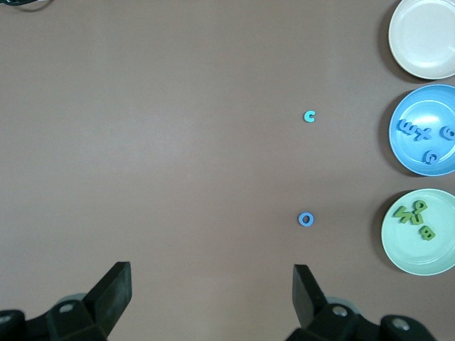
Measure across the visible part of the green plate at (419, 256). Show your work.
Real span ≈ 19.4 cm
Opposite edges: (418, 190), (418, 274)
Span in pixels = 274 - 190 = 84 px
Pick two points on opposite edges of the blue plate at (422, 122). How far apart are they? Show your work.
Real span ≈ 18.9 cm
Opposite edges: (421, 87), (421, 174)
Span in pixels = 174 - 87 = 87 px
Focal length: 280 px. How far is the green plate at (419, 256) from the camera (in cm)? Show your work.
Distance = focal length × real span / span in pixels = 280 × 19.4 / 84 = 64.7 cm
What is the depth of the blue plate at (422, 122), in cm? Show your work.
Distance = focal length × real span / span in pixels = 280 × 18.9 / 87 = 60.8 cm
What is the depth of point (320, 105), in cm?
62.0
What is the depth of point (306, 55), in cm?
61.4
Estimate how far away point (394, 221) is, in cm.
62.6
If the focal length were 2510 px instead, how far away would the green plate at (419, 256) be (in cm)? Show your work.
Distance = focal length × real span / span in pixels = 2510 × 19.4 / 84 = 579.7 cm
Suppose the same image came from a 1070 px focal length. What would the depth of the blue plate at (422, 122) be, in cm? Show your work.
Distance = focal length × real span / span in pixels = 1070 × 18.9 / 87 = 232.4 cm
